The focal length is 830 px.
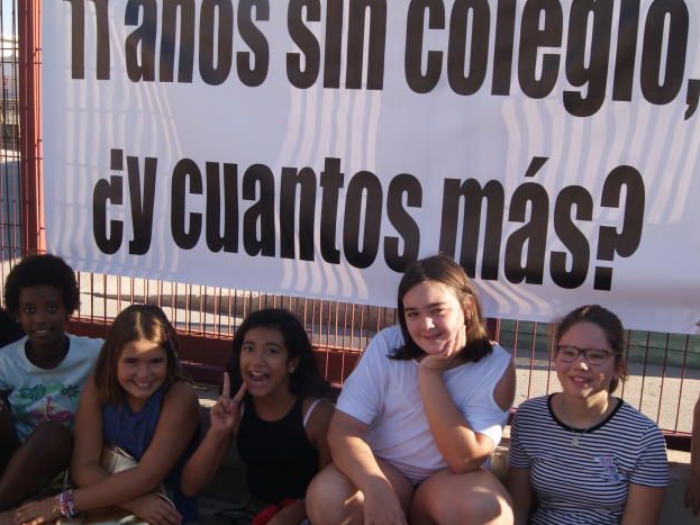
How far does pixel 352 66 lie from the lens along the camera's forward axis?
322 cm

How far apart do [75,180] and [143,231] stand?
0.40m

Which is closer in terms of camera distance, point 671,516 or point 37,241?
point 671,516

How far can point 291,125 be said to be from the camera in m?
3.30

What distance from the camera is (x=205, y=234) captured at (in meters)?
3.46

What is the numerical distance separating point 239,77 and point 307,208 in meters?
0.60

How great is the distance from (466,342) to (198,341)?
5.41ft

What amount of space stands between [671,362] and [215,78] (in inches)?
149

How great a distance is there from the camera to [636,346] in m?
5.50

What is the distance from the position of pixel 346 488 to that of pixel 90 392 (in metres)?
1.00

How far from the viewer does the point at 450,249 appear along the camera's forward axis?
10.5 feet

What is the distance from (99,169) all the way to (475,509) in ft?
7.08

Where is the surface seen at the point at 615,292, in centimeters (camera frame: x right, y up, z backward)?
(98, -11, -308)

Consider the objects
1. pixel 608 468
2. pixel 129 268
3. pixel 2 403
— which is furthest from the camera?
pixel 129 268

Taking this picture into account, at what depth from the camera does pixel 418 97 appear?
3.15 m

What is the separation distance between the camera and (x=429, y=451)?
8.98ft

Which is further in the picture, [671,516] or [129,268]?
[129,268]

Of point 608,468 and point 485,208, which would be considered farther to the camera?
point 485,208

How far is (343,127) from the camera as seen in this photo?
3.25 meters

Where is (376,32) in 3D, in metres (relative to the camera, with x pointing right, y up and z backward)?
(0.10, 0.88, -3.18)

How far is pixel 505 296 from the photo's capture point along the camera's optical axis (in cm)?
317

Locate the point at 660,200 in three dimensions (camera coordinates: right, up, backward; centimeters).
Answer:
(111, 22, -300)

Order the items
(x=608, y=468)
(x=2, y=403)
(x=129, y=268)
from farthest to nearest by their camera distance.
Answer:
(x=129, y=268) > (x=2, y=403) > (x=608, y=468)
